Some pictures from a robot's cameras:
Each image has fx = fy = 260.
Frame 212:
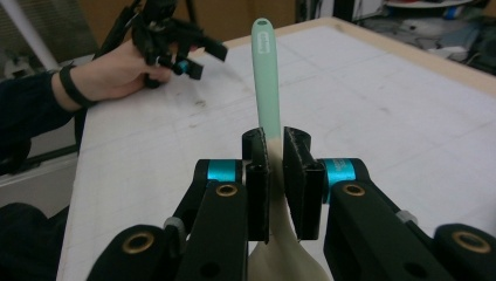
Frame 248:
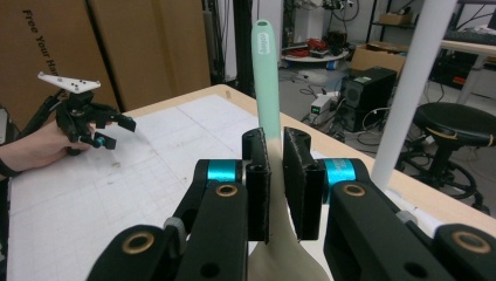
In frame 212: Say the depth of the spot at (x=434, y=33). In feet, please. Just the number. 6.8
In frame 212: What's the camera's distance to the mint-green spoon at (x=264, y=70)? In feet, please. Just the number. 0.4
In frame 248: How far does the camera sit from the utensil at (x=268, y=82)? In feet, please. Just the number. 0.4
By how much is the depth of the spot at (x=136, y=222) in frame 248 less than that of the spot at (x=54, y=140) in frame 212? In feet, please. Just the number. 3.5
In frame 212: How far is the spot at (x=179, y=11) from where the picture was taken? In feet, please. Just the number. 5.5
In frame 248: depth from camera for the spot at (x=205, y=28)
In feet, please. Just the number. 7.2
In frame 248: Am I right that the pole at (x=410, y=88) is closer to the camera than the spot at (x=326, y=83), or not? yes
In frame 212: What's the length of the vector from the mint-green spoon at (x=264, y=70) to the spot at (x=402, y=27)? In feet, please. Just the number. 8.9
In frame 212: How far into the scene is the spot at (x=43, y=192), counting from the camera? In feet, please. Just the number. 4.0
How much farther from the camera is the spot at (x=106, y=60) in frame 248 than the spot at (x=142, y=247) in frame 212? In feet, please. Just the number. 5.7
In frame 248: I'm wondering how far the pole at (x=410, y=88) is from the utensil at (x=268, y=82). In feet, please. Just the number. 0.5
